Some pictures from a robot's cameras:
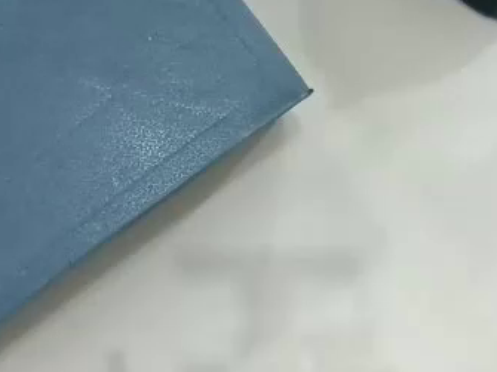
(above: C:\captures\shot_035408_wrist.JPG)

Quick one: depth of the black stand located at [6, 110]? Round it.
19 centimetres
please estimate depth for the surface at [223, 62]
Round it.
19 centimetres
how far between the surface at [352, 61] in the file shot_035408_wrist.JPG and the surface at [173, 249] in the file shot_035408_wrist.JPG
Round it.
13 centimetres
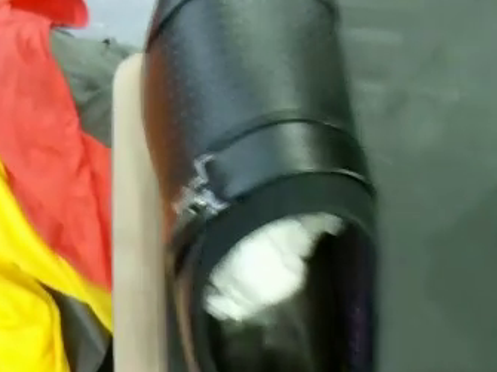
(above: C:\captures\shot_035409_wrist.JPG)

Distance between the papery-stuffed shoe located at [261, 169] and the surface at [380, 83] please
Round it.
12 centimetres
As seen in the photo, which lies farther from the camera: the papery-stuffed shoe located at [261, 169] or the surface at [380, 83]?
The surface at [380, 83]
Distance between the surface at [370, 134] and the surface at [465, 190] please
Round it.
6 centimetres
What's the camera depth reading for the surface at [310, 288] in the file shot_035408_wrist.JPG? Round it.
24 centimetres
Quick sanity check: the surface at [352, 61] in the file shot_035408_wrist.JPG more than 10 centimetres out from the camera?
Yes
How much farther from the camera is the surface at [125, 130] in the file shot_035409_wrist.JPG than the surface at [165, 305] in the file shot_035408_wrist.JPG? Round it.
11 centimetres
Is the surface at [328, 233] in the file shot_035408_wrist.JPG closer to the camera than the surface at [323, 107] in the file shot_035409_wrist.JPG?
No
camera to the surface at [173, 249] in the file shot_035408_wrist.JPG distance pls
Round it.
25 centimetres
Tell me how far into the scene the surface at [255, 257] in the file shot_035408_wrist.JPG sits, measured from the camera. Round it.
24 centimetres
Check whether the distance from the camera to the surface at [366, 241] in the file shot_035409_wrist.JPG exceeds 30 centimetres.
No
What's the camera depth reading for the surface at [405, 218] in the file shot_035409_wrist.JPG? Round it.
28 centimetres
